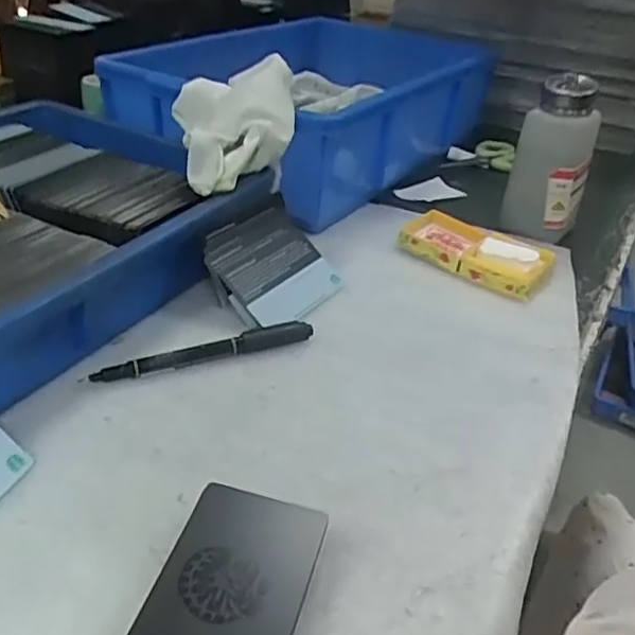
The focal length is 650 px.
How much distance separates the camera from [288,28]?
72.1 cm

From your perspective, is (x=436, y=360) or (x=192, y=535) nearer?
(x=192, y=535)

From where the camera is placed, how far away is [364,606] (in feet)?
0.860

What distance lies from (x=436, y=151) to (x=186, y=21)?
1.307 feet

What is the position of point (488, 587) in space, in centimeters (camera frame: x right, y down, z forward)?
(7.3, 11.5, 27.7)

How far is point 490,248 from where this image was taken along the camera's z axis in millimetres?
470

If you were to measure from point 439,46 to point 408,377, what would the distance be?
49.9 centimetres

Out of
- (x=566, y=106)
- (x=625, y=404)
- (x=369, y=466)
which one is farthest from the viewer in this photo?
(x=625, y=404)

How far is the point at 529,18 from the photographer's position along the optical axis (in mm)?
640

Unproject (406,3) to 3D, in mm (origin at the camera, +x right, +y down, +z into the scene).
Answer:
(100, -351, 726)

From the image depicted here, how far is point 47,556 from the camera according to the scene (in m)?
0.271

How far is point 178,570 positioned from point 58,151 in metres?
0.344

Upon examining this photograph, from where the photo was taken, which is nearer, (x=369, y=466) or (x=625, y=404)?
(x=369, y=466)

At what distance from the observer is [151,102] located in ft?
1.676

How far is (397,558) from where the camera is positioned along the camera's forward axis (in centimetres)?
28.2

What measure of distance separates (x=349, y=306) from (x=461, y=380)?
0.097 m

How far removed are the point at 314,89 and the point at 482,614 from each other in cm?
61.6

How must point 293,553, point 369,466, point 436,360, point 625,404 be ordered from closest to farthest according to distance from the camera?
point 293,553 < point 369,466 < point 436,360 < point 625,404

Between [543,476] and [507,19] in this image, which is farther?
[507,19]

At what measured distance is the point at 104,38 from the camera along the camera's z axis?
2.091 feet

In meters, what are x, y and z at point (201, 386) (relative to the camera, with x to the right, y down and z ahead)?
(-0.064, 0.038, 0.359)

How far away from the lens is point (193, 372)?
0.365 metres

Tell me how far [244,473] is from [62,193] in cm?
23.1
